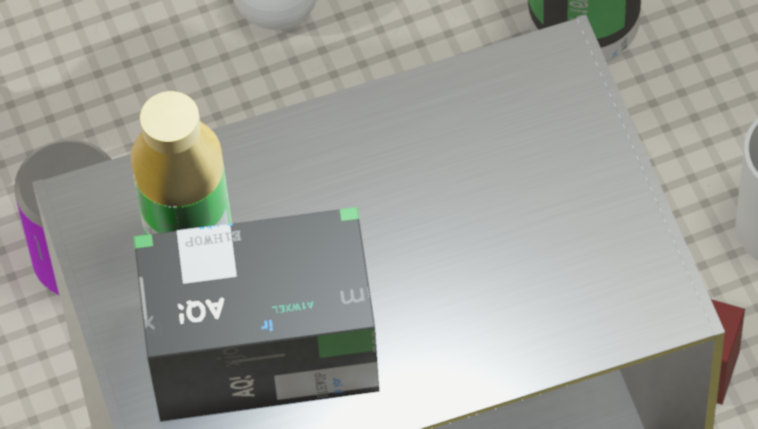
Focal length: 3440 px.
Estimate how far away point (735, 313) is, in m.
2.399
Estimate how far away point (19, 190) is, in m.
2.418
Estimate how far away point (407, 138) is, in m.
1.918
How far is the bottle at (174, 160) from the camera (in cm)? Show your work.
True size ≈ 4.7 cm
Edge pixels: (132, 167), (221, 154)
Size in pixels = √((221 − 132)² + (167 − 154)²) = 90 px
Depth = focal length × true size / size in pixels = 3440 × 4.7 / 90 = 179.6 cm
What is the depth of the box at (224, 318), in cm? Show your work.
True size ≈ 11.8 cm
Edge pixels: (144, 329), (371, 299)
Size in pixels = √((371 − 144)² + (329 − 299)²) = 229 px
Depth = focal length × true size / size in pixels = 3440 × 11.8 / 229 = 177.3 cm
